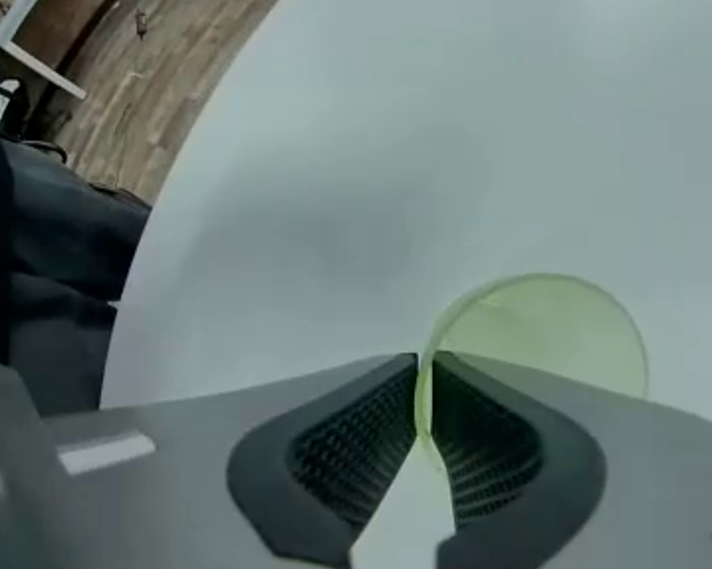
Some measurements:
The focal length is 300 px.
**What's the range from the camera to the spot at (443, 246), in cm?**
Its depth is about 18.7 cm.

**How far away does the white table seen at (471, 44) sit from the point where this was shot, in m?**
About 0.176 m.

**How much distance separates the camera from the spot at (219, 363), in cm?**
23.8 cm.

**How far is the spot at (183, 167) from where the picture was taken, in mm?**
The spot at (183, 167) sits about 252 mm away.

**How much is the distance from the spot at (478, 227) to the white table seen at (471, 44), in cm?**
My estimate is 15.5 cm.

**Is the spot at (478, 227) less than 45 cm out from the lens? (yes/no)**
Yes.

